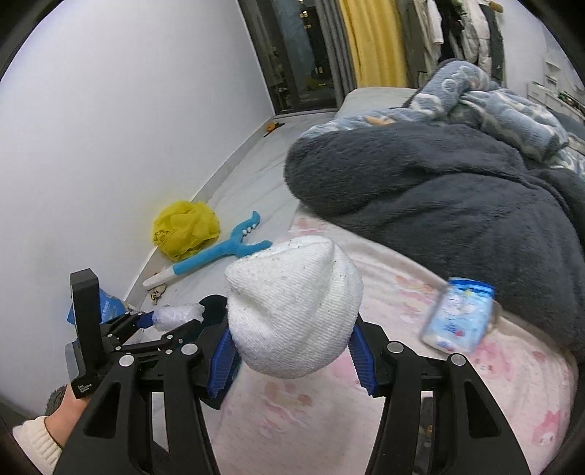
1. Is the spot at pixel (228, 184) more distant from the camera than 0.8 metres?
yes
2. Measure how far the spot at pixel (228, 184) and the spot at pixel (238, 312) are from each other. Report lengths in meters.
approx. 1.458 metres
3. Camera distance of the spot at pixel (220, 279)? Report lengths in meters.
approx. 0.894 metres
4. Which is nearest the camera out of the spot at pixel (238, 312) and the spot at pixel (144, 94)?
the spot at pixel (238, 312)
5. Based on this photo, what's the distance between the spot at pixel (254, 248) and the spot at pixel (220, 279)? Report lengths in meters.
approx. 0.194 metres
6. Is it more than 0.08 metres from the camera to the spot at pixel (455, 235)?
yes
